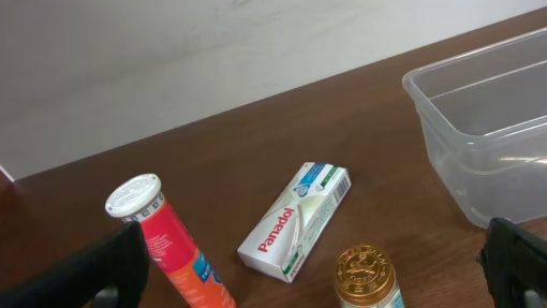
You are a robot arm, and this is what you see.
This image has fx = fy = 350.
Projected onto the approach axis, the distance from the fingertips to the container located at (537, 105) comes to 0.25 metres.
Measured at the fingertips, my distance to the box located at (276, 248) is 0.21 metres.
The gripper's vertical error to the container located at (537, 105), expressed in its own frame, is 0.08 metres down.
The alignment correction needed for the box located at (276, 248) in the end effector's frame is 0.03 metres left and 0.15 metres down.
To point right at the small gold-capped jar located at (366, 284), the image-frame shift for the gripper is down.
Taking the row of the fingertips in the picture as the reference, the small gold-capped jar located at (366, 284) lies below it.
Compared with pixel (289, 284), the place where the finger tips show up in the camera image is higher.
